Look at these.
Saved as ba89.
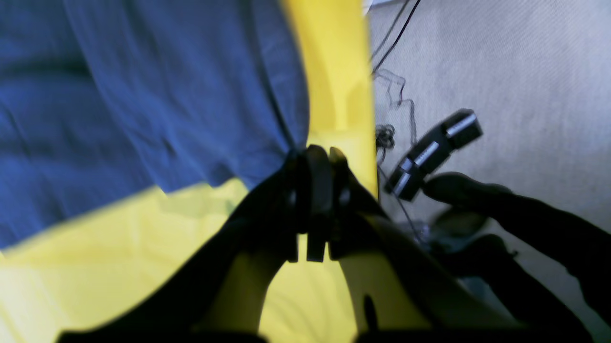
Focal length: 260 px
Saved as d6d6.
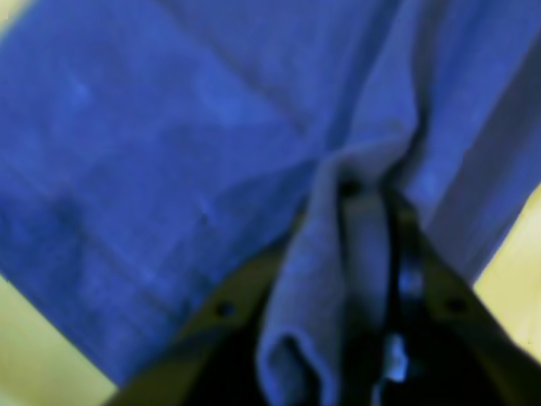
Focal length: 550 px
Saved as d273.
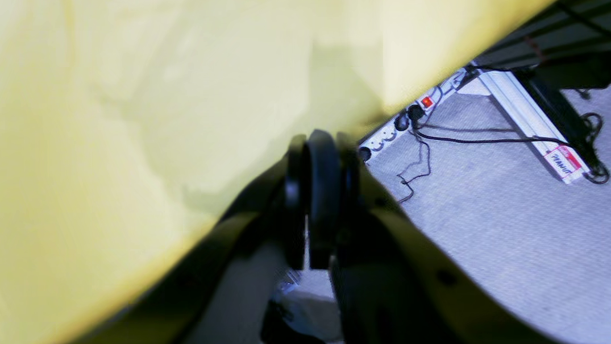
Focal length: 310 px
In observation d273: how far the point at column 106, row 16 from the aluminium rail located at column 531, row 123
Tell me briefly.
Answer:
Around 91.2 cm, point to point.
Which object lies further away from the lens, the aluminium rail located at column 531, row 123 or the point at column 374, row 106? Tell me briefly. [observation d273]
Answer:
the aluminium rail located at column 531, row 123
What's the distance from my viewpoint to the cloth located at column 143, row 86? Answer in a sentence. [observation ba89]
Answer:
The camera is 15.5 cm from the cloth located at column 143, row 86.
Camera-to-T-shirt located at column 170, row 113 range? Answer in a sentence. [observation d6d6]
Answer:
The T-shirt located at column 170, row 113 sits about 16.8 cm away.
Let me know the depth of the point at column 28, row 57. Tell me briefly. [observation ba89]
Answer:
Maybe 15.4 cm.
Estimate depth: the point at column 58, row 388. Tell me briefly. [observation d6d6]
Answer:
Approximately 16.8 cm.
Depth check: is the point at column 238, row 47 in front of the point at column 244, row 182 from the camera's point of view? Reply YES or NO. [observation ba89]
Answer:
YES
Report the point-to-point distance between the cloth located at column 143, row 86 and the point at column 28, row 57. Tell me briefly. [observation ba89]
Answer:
Roughly 7.4 cm in a straight line.
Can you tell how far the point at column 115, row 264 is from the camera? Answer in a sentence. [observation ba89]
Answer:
It's roughly 20.8 cm from the lens.
